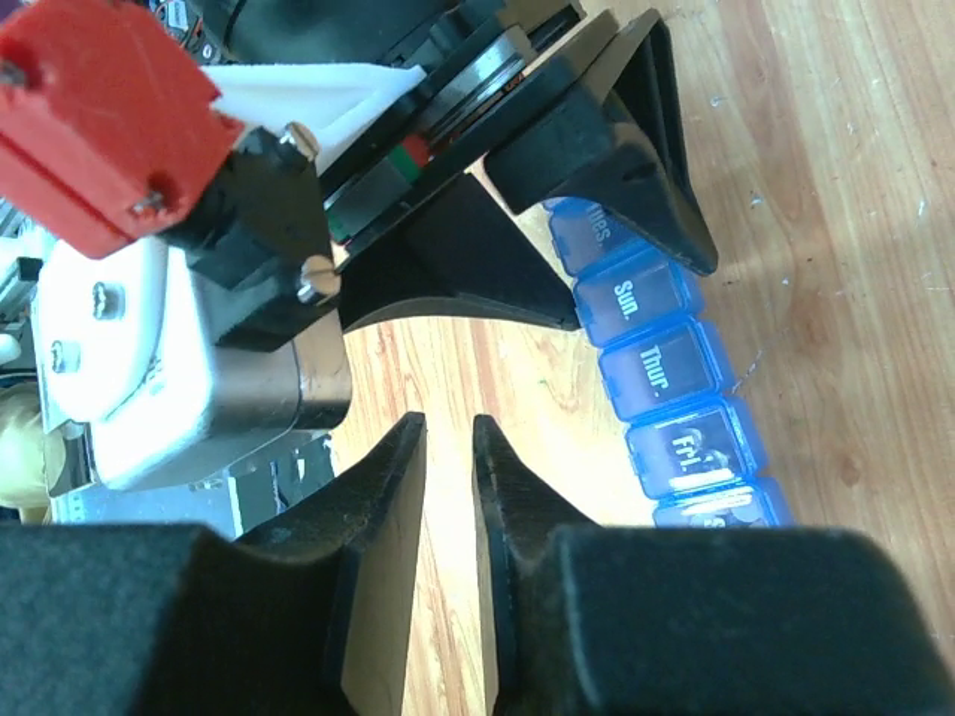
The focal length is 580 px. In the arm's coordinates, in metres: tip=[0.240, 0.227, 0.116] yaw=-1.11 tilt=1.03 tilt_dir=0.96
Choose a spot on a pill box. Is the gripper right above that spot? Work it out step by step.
Pill box: pixel (658, 372)
Spot straight below the gripper: (618, 401)
Gap right in the image ≈ 0.025 m
Gap up in the image ≈ 0.013 m
Image right, in the arm's axes = (cos(yaw), sin(yaw)) = (cos(-1.11), sin(-1.11)) = (0.445, -0.896)
Image up, in the arm's axes = (-sin(yaw), cos(yaw)) = (0.896, 0.445)
Move = gap right * image right + gap up * image up = 0.025 * (0.445, -0.896) + 0.013 * (0.896, 0.445) = (0.023, -0.017) m
New position = tip + move = (0.240, 0.227) + (0.023, -0.017) = (0.263, 0.210) m
Distance to move = sqrt(0.023^2 + (-0.017)^2) = 0.029 m
Lined up (within 0.02 m)? 0.029 >= 0.02, so no
